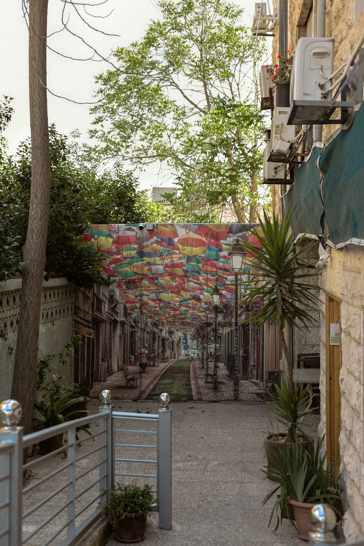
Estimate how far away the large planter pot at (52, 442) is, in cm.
646.1
